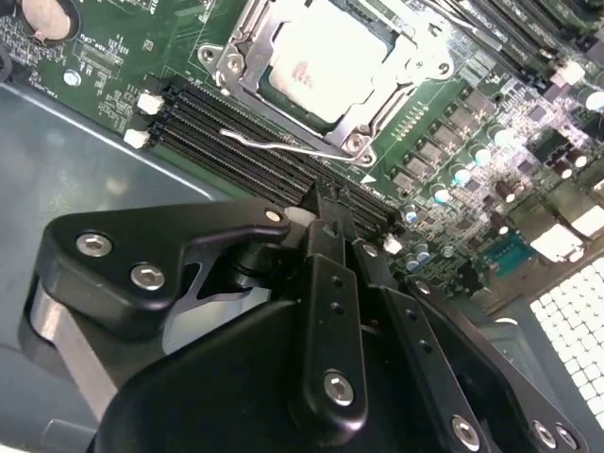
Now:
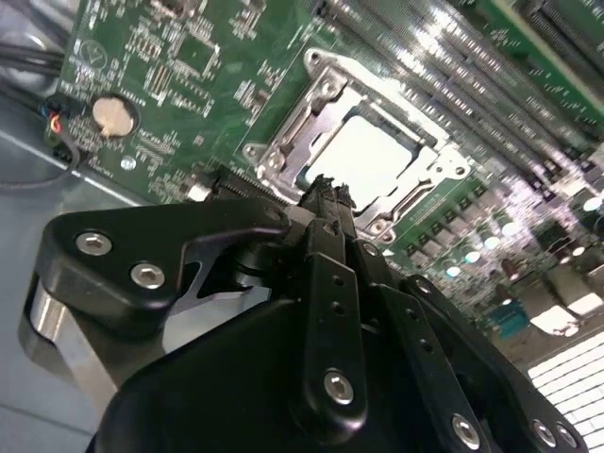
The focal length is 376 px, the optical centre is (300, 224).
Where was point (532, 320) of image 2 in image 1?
[532, 244]
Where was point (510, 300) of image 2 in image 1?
[507, 228]
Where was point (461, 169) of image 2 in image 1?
[445, 66]
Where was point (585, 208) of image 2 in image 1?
[587, 106]
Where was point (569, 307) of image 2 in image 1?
[573, 224]
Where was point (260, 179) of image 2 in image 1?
[219, 88]
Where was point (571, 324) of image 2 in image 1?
[576, 247]
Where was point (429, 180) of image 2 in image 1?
[410, 83]
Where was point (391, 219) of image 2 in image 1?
[369, 134]
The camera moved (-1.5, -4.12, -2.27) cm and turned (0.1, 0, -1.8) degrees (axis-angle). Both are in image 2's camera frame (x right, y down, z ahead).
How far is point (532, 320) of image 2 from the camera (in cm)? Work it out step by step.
Match in image 1: (532, 244)
Lens distortion: small
Without the rotation = (532, 244) rotated by (-0.1, 0, 1.8) degrees = (531, 252)
Parallax in y = 252 − 320 = -68 px
Pixels from centre = 252 − 224 = 28 px
Depth = (focal length × move down − pixels from centre × move ahead) / parallax = (376 × (-4.12) − 28 × (-2.27)) / (-68) = (-1549.12 − (-63.56)) / (-68) = -1485.56 / (-68) = 21.8 cm
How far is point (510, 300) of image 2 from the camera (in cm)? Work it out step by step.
Match in image 1: (507, 228)
Lens distortion: small
Without the rotation = (507, 228) rotated by (-0.1, 0, 1.8) degrees = (507, 235)
Parallax in y = 235 − 300 = -65 px
Pixels from centre = 235 − 224 = 11 px
Depth = (focal length × move down − pixels from centre × move ahead) / parallax = (376 × (-4.12) − 11 × (-2.27)) / (-65) = (-1549.12 − (-24.97)) / (-65) = -1524.15 / (-65) = 23.4 cm
